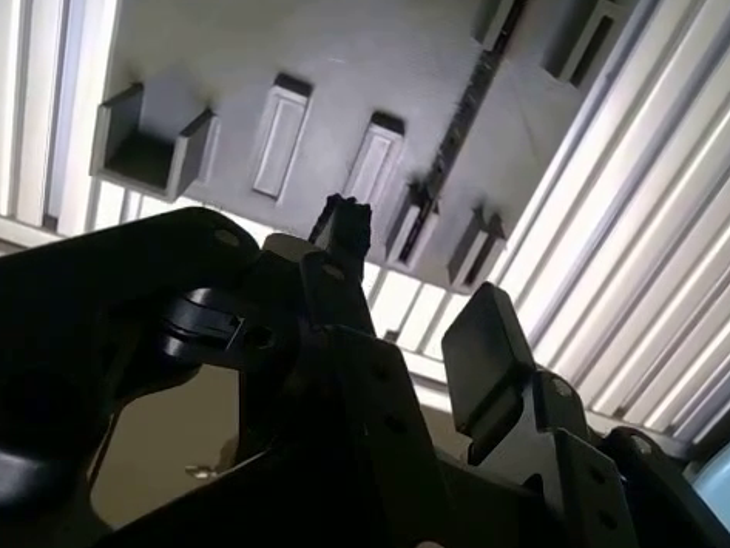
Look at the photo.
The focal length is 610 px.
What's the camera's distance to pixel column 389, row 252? 0.306 m
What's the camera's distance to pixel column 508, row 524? 0.081 m
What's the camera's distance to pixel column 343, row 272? 0.117 m
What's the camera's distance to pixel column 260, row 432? 0.097 m
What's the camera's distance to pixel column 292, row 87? 0.285 m
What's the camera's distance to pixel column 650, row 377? 0.369 m
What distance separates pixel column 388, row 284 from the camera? 0.344 m
